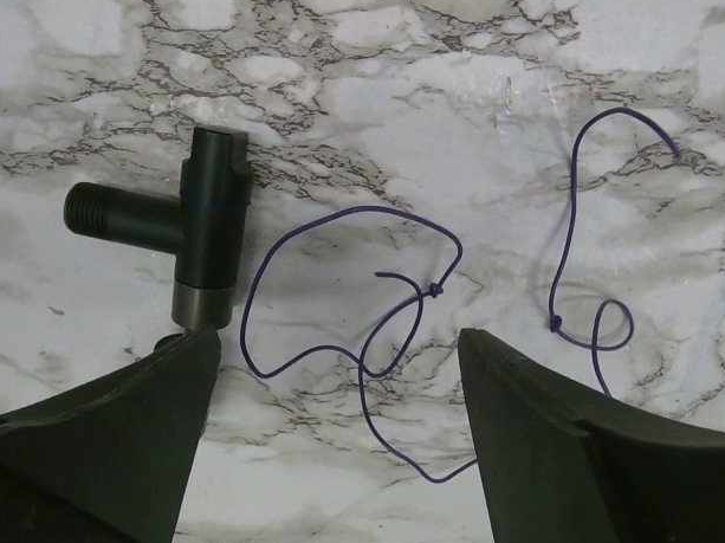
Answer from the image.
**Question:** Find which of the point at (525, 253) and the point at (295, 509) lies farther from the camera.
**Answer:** The point at (295, 509)

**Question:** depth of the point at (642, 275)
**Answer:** 20.5 cm

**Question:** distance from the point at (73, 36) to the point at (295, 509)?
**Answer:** 22.9 cm

